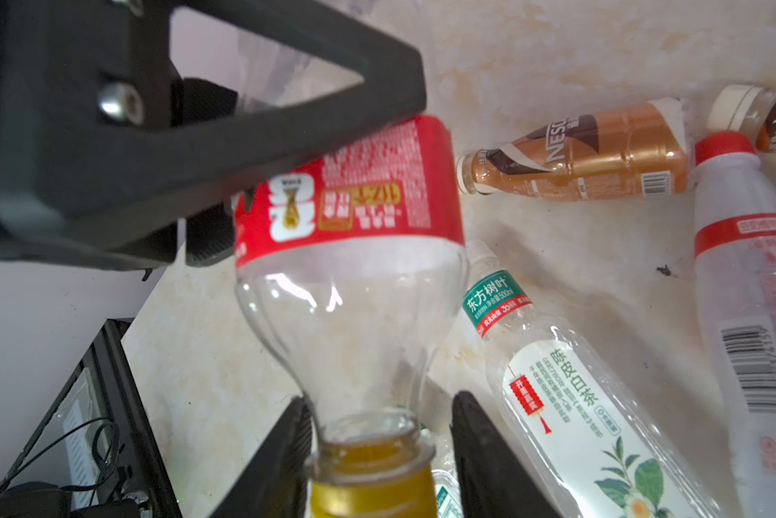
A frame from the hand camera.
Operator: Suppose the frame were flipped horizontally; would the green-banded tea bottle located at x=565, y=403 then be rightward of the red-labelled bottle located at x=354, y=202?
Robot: no
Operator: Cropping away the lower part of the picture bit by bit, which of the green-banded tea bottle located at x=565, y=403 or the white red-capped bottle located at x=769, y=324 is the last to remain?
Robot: the white red-capped bottle
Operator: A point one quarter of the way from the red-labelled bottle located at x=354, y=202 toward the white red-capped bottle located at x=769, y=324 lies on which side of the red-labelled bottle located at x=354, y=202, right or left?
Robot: right
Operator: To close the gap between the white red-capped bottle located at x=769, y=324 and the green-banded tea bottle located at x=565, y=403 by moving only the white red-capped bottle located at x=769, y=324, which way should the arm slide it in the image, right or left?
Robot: left
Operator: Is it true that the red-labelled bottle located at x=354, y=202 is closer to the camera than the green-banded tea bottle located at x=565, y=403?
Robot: yes
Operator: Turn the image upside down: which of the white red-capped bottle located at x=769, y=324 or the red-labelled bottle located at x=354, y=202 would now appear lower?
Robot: the red-labelled bottle
